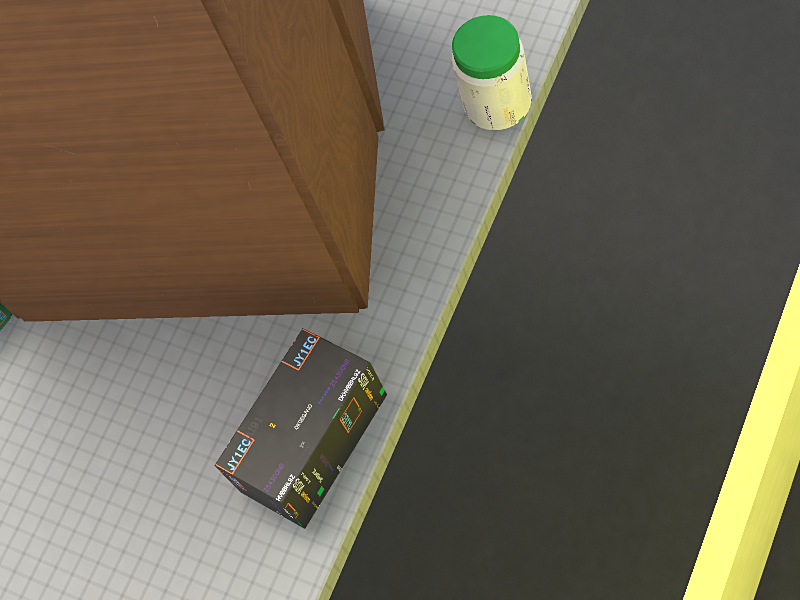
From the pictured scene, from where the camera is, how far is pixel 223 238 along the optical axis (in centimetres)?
104.5

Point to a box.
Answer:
(303,427)

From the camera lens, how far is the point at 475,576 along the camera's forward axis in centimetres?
199.6

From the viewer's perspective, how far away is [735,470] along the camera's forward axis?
2.761 ft

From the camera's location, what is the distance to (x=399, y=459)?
2.09m

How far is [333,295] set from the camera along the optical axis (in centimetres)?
113.2

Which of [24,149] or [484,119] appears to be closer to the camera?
[24,149]

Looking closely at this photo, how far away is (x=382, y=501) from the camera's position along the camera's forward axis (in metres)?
2.07

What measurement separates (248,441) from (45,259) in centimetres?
22.0

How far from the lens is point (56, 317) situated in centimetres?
120.3

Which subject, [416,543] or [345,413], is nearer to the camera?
[345,413]

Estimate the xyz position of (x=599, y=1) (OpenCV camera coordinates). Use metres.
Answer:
(0.340, -0.509, 2.364)

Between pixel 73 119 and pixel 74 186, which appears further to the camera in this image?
pixel 74 186

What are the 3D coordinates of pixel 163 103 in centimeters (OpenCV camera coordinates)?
(-14.9, -12.4, 87.3)

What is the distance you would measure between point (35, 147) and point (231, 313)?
0.947 ft

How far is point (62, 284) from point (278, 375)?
0.21 metres

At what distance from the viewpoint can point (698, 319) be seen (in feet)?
6.88

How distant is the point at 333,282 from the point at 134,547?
0.27 m
